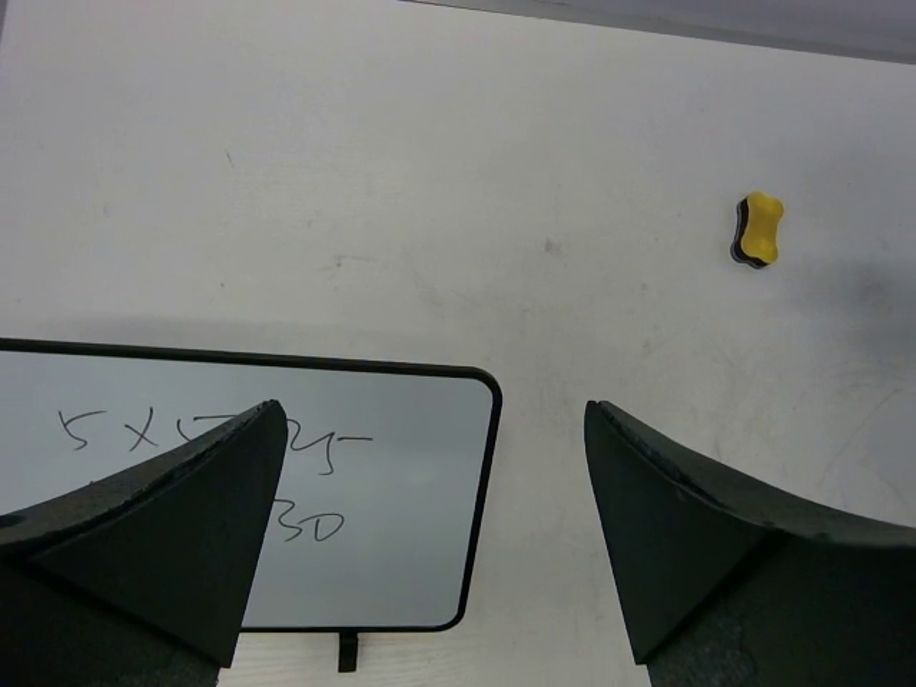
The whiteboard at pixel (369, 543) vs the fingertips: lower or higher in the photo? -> lower
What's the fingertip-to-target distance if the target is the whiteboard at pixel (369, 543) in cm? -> 24.2 cm
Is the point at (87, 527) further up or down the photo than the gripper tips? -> down
